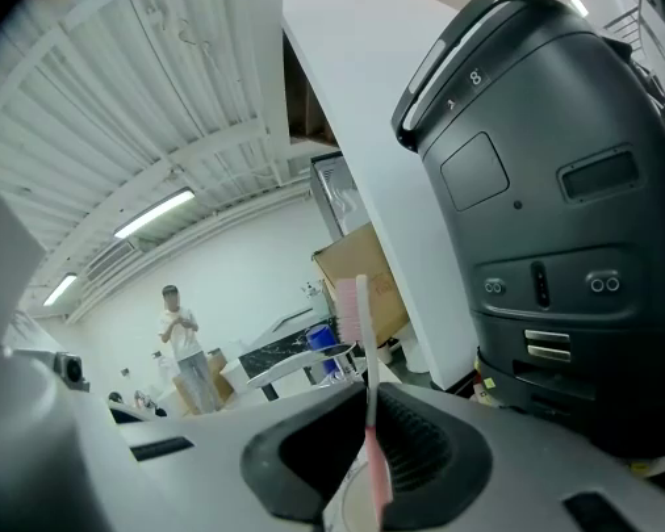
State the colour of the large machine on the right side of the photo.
The large machine on the right is dark grey, close to black.

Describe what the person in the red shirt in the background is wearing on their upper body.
The person in the background is wearing a white shirt, not a red one.

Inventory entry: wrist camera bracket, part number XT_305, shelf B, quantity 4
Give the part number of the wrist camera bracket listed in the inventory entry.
XT_305

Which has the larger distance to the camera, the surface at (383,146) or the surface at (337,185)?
The surface at (337,185) is further.

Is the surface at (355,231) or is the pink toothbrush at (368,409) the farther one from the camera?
My answer is the surface at (355,231).

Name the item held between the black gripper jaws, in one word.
Toothbrush

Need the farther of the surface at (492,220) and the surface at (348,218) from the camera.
It's the surface at (348,218).

